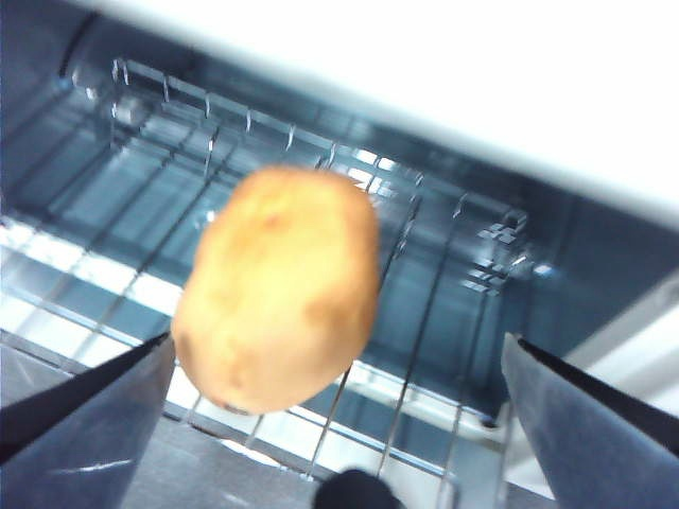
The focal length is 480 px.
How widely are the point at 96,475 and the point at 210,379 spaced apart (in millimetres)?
43

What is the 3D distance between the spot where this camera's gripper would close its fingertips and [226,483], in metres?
0.136

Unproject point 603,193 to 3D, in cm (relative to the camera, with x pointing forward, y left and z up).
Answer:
(12.3, -6.5, 1.5)

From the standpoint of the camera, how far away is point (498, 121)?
117mm

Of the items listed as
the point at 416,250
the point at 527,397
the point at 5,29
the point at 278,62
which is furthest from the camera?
the point at 416,250

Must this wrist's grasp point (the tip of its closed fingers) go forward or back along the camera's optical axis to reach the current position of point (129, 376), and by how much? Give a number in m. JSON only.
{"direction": "back", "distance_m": 0.040}

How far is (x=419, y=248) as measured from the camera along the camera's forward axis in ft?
0.973

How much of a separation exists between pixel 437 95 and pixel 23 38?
7.55 inches

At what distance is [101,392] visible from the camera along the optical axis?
3.36 inches

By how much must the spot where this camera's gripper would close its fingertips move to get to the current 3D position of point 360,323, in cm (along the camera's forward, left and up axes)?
(1.4, -0.4, 0.4)

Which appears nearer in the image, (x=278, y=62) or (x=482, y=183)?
(x=278, y=62)

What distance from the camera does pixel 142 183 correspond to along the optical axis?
281mm

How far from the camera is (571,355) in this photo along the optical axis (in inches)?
6.51

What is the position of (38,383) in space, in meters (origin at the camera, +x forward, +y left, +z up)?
(0.232, 0.149, -0.063)

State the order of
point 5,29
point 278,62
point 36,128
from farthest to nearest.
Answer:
1. point 36,128
2. point 5,29
3. point 278,62

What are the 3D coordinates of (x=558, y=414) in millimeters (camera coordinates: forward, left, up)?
(96, -42, -32)

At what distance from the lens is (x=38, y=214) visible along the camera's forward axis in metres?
0.247

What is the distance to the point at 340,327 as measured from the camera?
13.9 centimetres

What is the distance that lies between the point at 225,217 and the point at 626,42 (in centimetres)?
11.4

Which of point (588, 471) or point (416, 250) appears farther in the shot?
point (416, 250)

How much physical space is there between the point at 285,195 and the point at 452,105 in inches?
2.29

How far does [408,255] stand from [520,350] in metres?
0.179

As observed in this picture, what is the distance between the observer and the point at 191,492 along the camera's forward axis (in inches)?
8.70

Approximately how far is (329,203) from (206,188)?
0.154 meters

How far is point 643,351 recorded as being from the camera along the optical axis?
0.435ft

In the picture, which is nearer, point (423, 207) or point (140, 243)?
point (140, 243)

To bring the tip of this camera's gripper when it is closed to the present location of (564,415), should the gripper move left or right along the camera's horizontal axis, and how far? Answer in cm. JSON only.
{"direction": "right", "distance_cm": 4.3}
